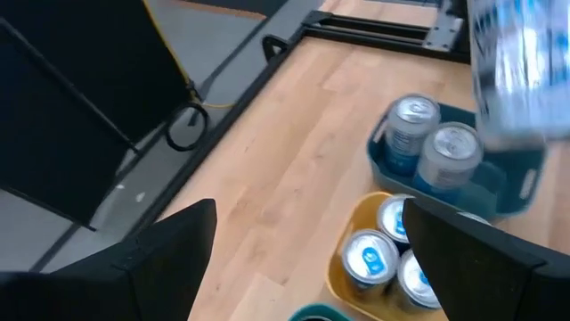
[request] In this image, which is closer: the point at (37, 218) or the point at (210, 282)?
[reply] the point at (210, 282)
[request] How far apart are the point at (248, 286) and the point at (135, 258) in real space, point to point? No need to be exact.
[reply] ~0.38 m
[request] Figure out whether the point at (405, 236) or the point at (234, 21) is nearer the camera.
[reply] the point at (405, 236)
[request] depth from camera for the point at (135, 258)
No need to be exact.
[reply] ~0.06 m
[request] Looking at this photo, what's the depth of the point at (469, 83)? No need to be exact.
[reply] ~0.54 m
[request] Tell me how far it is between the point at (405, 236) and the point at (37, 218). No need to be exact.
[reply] ~2.17 m
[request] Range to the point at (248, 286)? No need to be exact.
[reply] ~0.41 m
